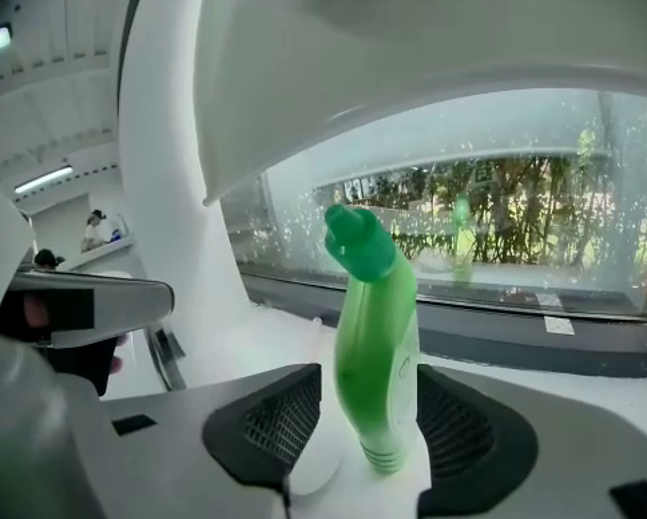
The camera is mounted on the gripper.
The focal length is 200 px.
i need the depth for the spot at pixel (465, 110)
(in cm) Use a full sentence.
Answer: The spot at pixel (465, 110) is at a depth of 26.0 cm.
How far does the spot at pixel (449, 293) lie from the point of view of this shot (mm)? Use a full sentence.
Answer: The range from the camera to the spot at pixel (449, 293) is 311 mm.
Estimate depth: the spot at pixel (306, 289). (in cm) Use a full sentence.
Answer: From where the picture was taken, the spot at pixel (306, 289) is about 49.9 cm away.
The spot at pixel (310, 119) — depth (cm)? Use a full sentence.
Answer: The spot at pixel (310, 119) has a depth from the camera of 19.5 cm.
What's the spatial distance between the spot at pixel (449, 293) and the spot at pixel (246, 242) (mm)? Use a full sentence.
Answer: The 3D distance between the spot at pixel (449, 293) and the spot at pixel (246, 242) comes to 750 mm.
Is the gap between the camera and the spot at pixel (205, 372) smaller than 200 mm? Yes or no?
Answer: No.
